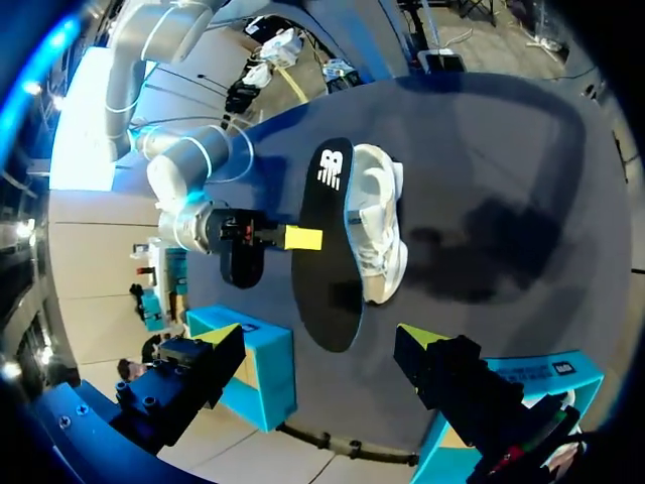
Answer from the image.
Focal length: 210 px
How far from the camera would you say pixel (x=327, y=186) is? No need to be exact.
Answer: About 9 inches
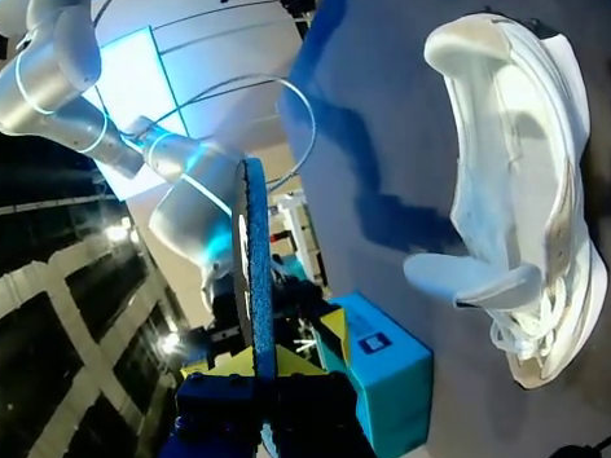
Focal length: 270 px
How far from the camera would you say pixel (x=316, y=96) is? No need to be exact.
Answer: About 23 inches
